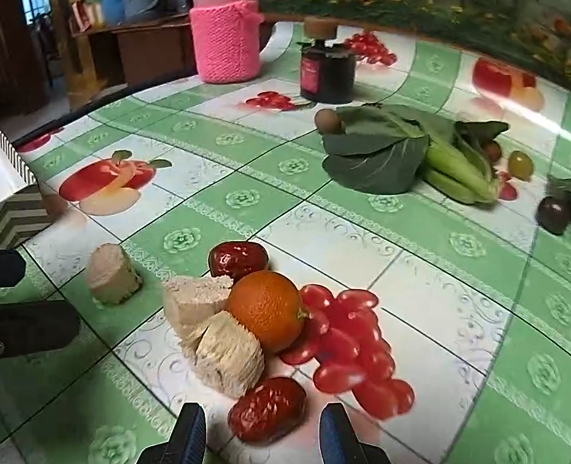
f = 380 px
Input: Which is at less depth: the spot at (199, 196) or the spot at (343, 301)? Tell me briefly.
Output: The spot at (343, 301), it seems.
Input: how far away is the spot at (21, 374) from the camera in this shot
Answer in mm. Tell me briefly.
Output: 134 mm or so.
Input: Measure the spot at (313, 108) to the spot at (343, 301), straight line. Answer in mm. Tell me briefly.
Output: I'd say 255 mm.
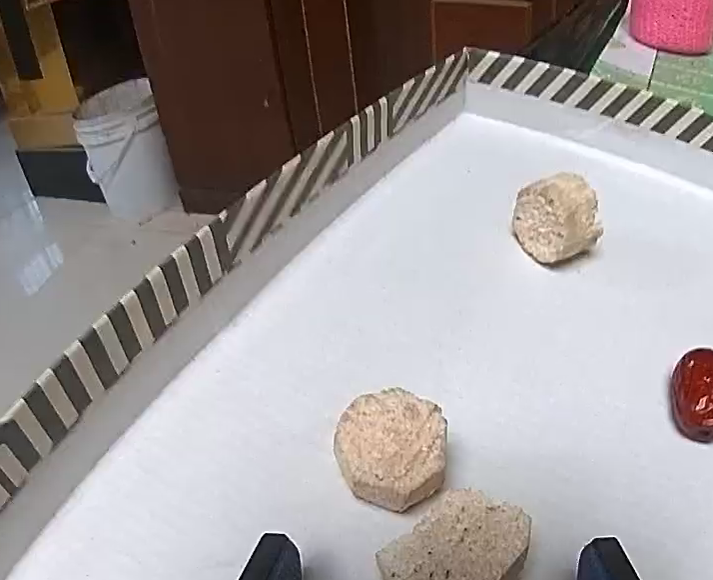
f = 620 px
Input: Which is at less depth: the spot at (65, 94) or the spot at (295, 295)? Tell me briefly.
Output: The spot at (295, 295), it seems.
Input: how far away is the spot at (34, 103) from the camera in this shot
Answer in mm. Tell me briefly.
Output: 1868 mm or so.
Input: Measure the spot at (661, 276) to the spot at (390, 238), straight line. Answer in mm. Tell me briefly.
Output: I'd say 101 mm.
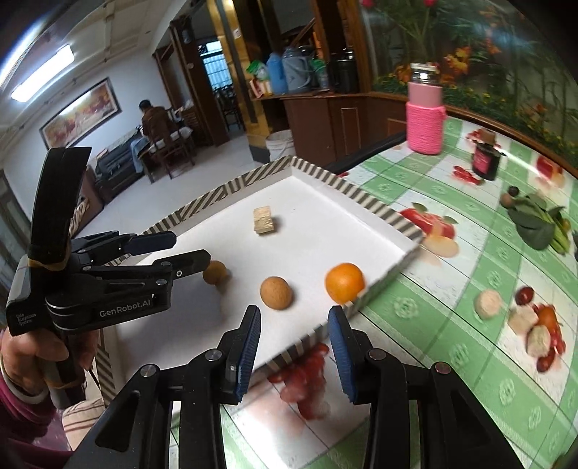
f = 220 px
Input: Which is at less depth: the spot at (149, 239) or the spot at (107, 214)? Tell me briefly.
Output: The spot at (149, 239), it seems.
Input: how far away is the spot at (344, 255) from the camera in this shot
Answer in mm. Tell me briefly.
Output: 221 mm or so.
Input: Measure the spot at (458, 258) to the spot at (149, 239), straight line. Answer in mm. Tell me briefly.
Output: I'd say 324 mm.
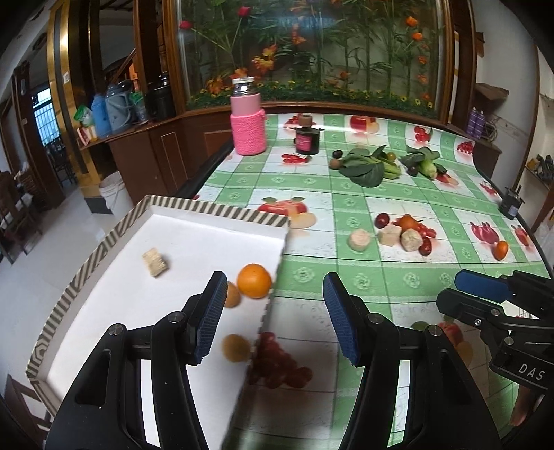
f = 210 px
Input: Which is at less depth: the spot at (188, 357) or the spot at (118, 199)? Tell me briefly.
Output: The spot at (188, 357), it seems.
Input: how far away is the spot at (133, 226) from the camera in this shot
Answer in mm. Tell me briefly.
Output: 267 mm or so.
Input: Measure the spot at (275, 321) to the spot at (188, 357), straight line. Answer in mm. Tell me briefly.
Output: I'd say 144 mm.
